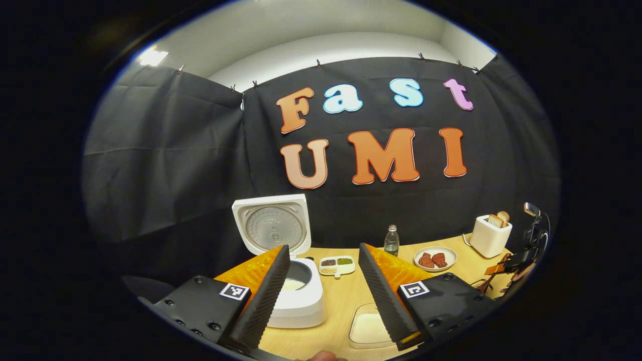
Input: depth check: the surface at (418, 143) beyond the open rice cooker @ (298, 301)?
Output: Yes
